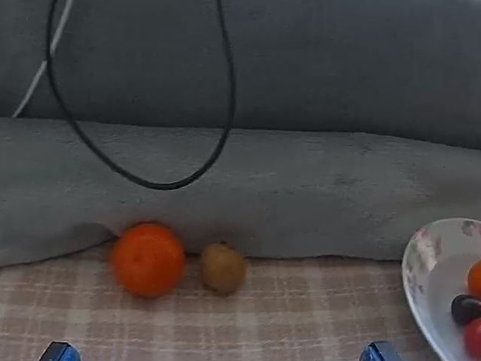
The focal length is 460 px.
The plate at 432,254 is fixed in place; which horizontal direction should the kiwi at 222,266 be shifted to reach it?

right

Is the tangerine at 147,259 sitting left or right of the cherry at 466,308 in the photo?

left

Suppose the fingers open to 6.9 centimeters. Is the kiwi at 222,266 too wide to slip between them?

no

